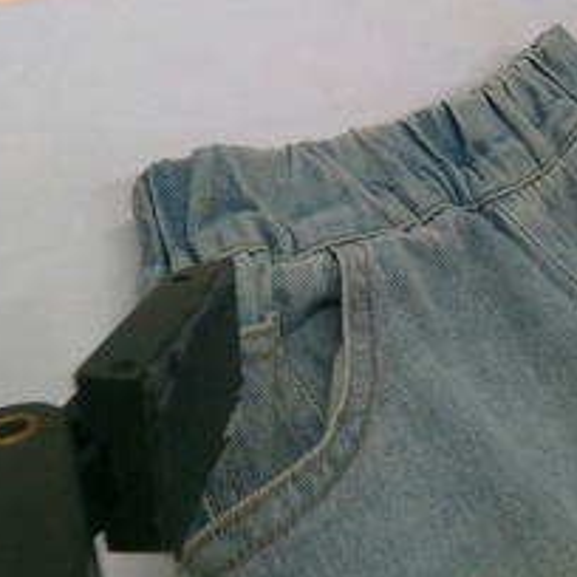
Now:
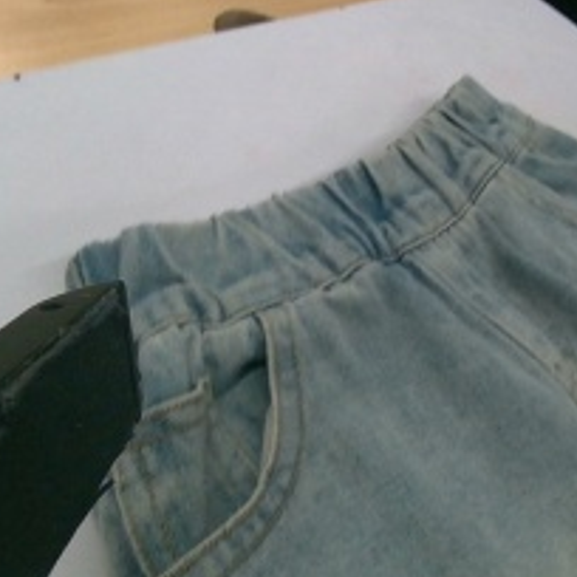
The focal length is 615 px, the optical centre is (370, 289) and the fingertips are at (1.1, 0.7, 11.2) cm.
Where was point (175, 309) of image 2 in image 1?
[247, 237]
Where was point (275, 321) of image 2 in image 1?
[352, 258]
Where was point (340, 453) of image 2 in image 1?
[413, 405]
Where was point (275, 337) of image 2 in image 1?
[351, 276]
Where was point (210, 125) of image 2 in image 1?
[285, 55]
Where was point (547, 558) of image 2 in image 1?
out of view
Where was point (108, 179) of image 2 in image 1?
[180, 100]
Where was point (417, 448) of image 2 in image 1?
[493, 408]
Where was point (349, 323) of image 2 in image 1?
[428, 269]
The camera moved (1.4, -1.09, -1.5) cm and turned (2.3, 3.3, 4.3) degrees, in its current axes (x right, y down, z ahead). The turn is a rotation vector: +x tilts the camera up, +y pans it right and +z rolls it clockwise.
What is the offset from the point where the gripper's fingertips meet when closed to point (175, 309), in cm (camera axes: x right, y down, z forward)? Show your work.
Same point in image 1: (247, 237)
Lens distortion: small
Corrected for the turn = (247, 237) rotated by (-2.3, -3.3, -4.3) degrees = (207, 272)
Disparity in y = 272 − 309 = -37 px
Pixels from centre = 272 − 289 = -17 px
Depth = (focal length × move down − pixels from centre × move ahead) ÷ disparity = (615 × (-1.09) − (-17) × (-1.5)) ÷ (-37) = (-670.35 − 25.5) ÷ (-37) = -695.85 ÷ (-37) = 18.8 cm
Right of the camera = (x − centre x) × depth ÷ focal length = (175 − 370) × 18.8 ÷ 615 = -6.0 cm
Down from the camera = (y − centre y) × depth ÷ focal length = (309 − 289) × 18.8 ÷ 615 = 0.6 cm
From the fingertips = (right, down, depth) − fingertips = (-6.0, 0.6, 18.8) − (1.1, 0.7, 11.2) = (-7.1, -0.1, 7.6) cm
Between the fingers? no
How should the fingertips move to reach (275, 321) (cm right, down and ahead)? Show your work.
Same point in image 1: (352, 258)
Lens distortion: small
Corrected for the turn = (352, 258) rotated by (-2.3, -3.3, -4.3) degrees = (315, 285)
Disparity in x = 315 − 275 = 40 px
Pixels from centre = 315 − 370 = -55 px
Depth = (focal length × move right − pixels from centre × move ahead) ÷ disparity = (615 × 1.4 − (-55) × (-1.5)) ÷ 40 = (861 − 82.5) ÷ 40 = 778.5 ÷ 40 = 19.5 cm
Right of the camera = (x − centre x) × depth ÷ focal length = (275 − 370) × 19.5 ÷ 615 = -3.0 cm
Down from the camera = (y − centre y) × depth ÷ focal length = (321 − 289) × 19.5 ÷ 615 = 1.0 cm
From the fingertips = (right, down, depth) − fingertips = (-3.0, 1.0, 19.5) − (1.1, 0.7, 11.2) = (-4.1, 0.3, 8.3) cm
Between the fingers? no
